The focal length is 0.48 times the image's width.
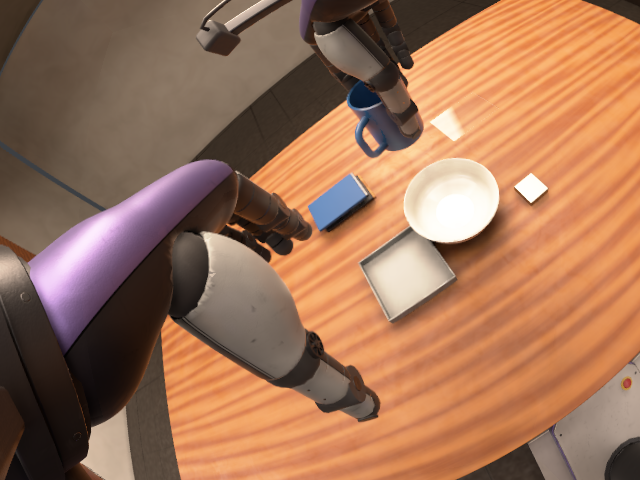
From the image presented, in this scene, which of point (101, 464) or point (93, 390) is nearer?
point (93, 390)

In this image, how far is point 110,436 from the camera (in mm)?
2035

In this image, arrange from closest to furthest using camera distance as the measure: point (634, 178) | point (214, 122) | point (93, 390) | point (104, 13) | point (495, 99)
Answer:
1. point (93, 390)
2. point (634, 178)
3. point (495, 99)
4. point (104, 13)
5. point (214, 122)

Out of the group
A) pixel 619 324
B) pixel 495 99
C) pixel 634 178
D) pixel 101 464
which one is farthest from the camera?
pixel 101 464

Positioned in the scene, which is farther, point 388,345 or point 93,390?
point 388,345

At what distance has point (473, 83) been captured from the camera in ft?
2.161

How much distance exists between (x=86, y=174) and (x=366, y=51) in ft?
14.959

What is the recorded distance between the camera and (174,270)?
0.113m

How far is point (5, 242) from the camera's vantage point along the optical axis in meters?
1.581

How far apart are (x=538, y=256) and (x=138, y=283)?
1.790ft

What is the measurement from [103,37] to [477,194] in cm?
391.0

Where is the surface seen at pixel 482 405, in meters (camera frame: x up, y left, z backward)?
(-0.255, -0.251, -0.380)

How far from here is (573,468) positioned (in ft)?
1.777

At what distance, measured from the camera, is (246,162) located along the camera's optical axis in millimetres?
2938

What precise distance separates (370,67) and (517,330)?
1.413ft

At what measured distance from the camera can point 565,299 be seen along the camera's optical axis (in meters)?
0.372

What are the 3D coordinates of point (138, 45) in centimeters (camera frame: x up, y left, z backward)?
(219.8, 205.1, -255.6)

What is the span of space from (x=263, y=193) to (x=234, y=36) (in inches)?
4.97

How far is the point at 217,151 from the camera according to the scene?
3.494 m

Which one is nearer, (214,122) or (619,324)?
(619,324)

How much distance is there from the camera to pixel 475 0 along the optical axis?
2220 millimetres

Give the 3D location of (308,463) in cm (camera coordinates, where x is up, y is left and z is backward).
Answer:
(-42.7, 2.2, -47.9)

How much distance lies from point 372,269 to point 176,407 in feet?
2.259
